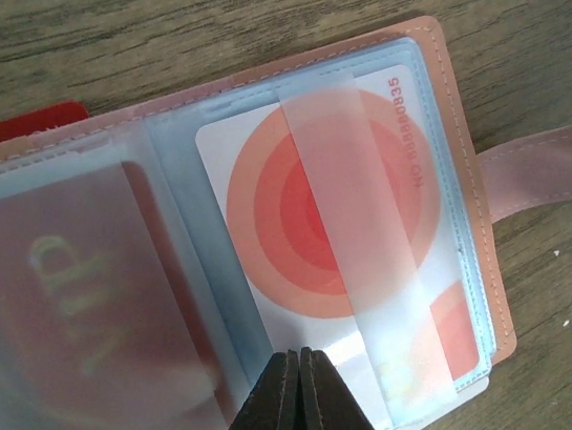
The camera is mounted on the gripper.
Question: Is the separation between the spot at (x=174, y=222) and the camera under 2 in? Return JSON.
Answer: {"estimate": false}

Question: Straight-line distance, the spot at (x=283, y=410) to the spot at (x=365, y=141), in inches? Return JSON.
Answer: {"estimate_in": 2.4}

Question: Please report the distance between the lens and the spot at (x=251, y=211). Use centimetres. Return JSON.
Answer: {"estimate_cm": 9.0}

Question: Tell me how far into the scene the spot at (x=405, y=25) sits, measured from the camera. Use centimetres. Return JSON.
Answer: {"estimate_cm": 10.6}

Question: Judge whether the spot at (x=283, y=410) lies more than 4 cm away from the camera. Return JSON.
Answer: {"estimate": true}

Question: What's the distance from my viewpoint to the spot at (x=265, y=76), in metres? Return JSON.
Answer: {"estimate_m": 0.097}

